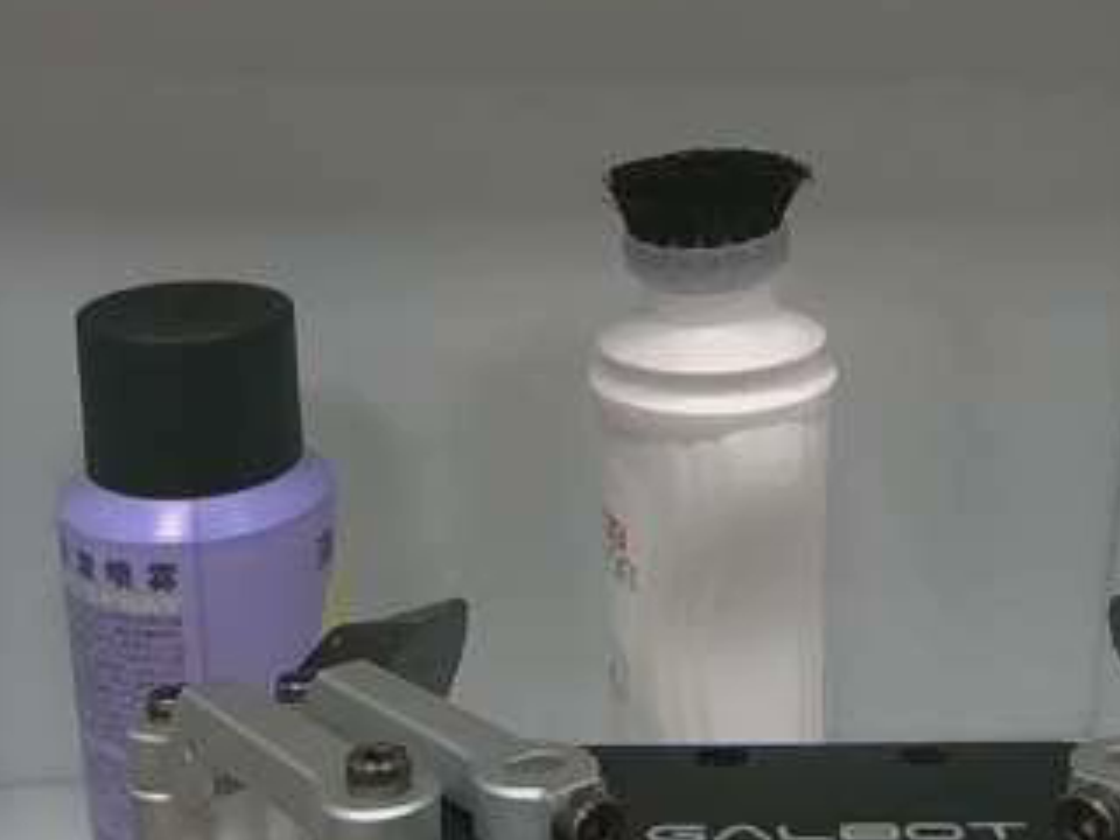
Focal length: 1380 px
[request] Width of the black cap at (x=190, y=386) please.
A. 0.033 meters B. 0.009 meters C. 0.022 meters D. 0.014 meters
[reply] A.
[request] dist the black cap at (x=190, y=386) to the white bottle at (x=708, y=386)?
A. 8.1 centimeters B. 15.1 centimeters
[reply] A.
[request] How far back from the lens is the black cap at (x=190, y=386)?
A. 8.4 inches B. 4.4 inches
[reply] A.
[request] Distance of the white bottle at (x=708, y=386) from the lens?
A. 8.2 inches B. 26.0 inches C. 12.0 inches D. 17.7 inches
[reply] A.
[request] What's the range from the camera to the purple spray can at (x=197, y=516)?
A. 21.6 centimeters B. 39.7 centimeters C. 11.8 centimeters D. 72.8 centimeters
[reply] A.
